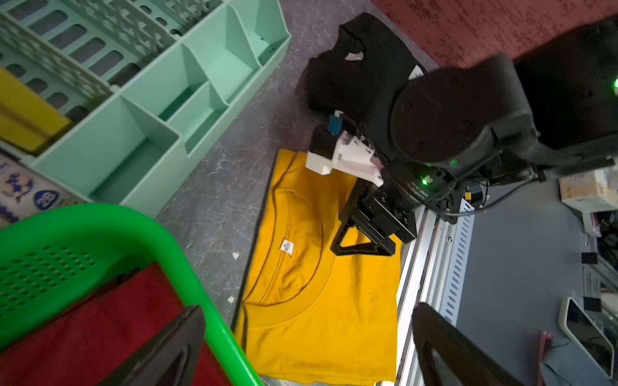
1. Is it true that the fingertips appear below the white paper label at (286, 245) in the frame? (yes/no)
Yes.
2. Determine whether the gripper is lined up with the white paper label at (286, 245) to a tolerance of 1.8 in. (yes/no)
No
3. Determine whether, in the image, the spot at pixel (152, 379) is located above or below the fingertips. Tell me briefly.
In the image, the spot at pixel (152, 379) is below the fingertips.
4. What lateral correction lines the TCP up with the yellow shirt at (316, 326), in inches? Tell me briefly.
0.5 in right or so.
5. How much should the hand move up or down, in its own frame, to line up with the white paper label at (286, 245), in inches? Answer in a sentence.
It's 4.2 in down.
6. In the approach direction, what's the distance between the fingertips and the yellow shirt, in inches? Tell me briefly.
4.5 in more.
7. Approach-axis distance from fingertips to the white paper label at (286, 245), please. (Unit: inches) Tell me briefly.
Still 6.6 in.
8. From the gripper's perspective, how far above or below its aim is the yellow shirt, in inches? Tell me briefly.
Around 7.3 in down, I think.
